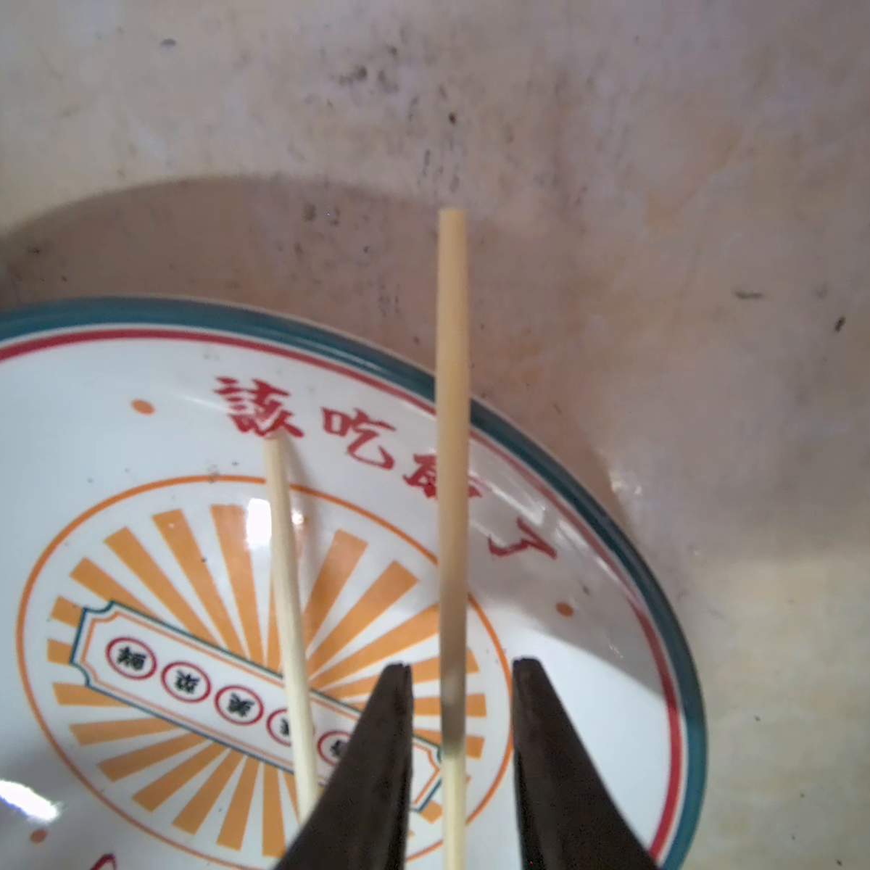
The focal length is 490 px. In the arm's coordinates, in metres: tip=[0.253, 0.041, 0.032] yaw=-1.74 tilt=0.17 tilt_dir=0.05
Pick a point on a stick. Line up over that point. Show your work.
Stick: pixel (280, 499)
Where the gripper would land: (460, 683)
Error right in the picture ≈ -0.039 m
Error up in the picture ≈ 0.032 m
Picture right, in the arm's axes = (cos(yaw), sin(yaw)) = (cos(-1.74), sin(-1.74)) = (-0.168, -0.986)
Picture up, in the arm's axes = (-sin(yaw), cos(yaw)) = (0.986, -0.168)
Move = error right · picture right + error up · picture up = -0.039 · (-0.168, -0.986) + 0.032 · (0.986, -0.168) = (0.038, 0.033) m
New position = tip + move = (0.253, 0.041) + (0.038, 0.033) = (0.291, 0.074) m
Distance to move = √(0.038² + 0.033²) = 0.050 m
Lined up already (within 0.02 m)? 0.050 ≥ 0.02, so no
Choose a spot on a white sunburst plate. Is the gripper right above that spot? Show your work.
White sunburst plate: pixel (19, 639)
Where the gripper would land: (460, 683)
Error right in the picture ≈ -0.112 m
Error up in the picture ≈ -0.008 m, after correcting for the viewing angle (in raw pixels, the point is above the landing spot)
Picture right, in the arm's axes = (cos(yaw), sin(yaw)) = (cos(-1.74), sin(-1.74)) = (-0.168, -0.986)
Picture up, in the arm's axes = (-sin(yaw), cos(yaw)) = (0.986, -0.168)
Move = error right · picture right + error up · picture up = -0.112 · (-0.168, -0.986) + (-0.008) · (0.986, -0.168) = (0.011, 0.112) m
New position = tip + move = (0.253, 0.041) + (0.011, 0.112) = (0.264, 0.153) m
Distance to move = √(0.011² + 0.112²) = 0.113 m
Lined up (within 0.02 m)? 0.113 ≥ 0.02, so no
